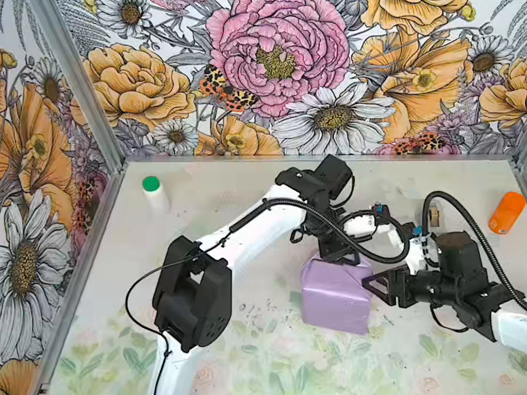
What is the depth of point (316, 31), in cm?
100.0
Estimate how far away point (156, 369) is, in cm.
60.3
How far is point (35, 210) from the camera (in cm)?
91.0
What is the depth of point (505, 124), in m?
1.209
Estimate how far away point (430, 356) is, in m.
0.878
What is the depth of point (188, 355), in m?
0.569
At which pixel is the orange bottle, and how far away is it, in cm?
(508, 209), 105.5 cm
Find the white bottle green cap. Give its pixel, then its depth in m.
(154, 192), 1.055 m
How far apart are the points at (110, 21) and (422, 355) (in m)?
1.003
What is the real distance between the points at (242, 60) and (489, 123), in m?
0.710
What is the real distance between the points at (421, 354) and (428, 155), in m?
0.614
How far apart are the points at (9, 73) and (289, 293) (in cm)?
72.3
